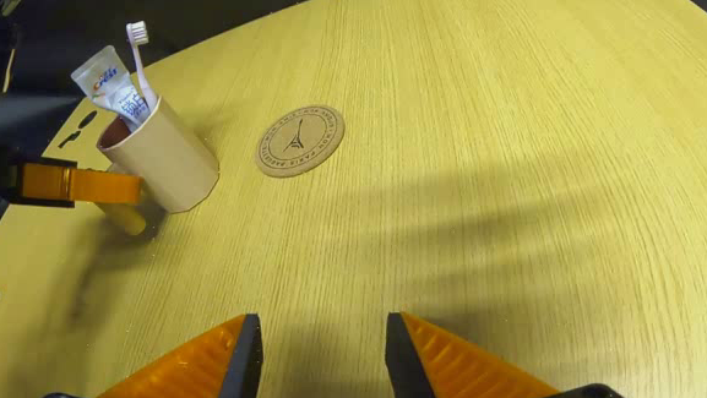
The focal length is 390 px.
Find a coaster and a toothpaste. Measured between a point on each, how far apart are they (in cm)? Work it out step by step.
Coaster: pixel (298, 141), depth ≈ 35.7 cm
Toothpaste: pixel (102, 80), depth ≈ 29.1 cm
Offset across the image ≈ 17.1 cm
Depth offset = 35.7 − 29.1 = 6.6 cm
Distance = √(offset across the image² + depth offset²) = √(17.1² + 6.6²) = 18.3 cm
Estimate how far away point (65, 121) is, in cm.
81.6
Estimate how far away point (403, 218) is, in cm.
25.0
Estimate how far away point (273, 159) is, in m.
0.354
